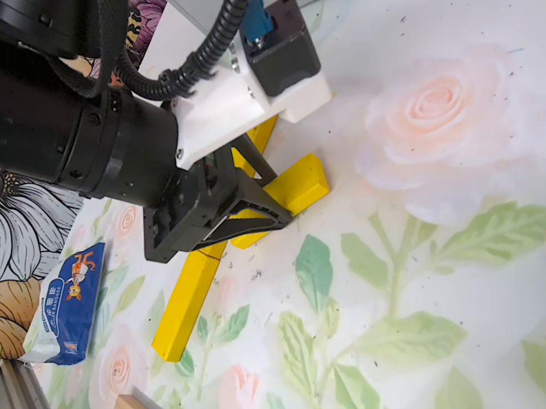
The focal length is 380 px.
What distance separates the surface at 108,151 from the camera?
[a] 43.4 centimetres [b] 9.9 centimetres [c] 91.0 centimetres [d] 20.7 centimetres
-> [d]
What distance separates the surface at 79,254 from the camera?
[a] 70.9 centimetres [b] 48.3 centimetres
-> [b]
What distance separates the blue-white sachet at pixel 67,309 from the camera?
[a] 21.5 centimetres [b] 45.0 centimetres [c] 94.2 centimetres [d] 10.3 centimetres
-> [b]
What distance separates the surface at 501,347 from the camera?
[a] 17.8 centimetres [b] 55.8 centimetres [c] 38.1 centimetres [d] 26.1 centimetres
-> [a]
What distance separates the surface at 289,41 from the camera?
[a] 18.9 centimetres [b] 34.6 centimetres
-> [a]
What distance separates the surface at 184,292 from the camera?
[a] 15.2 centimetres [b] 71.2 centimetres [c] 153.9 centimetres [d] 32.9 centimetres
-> [d]
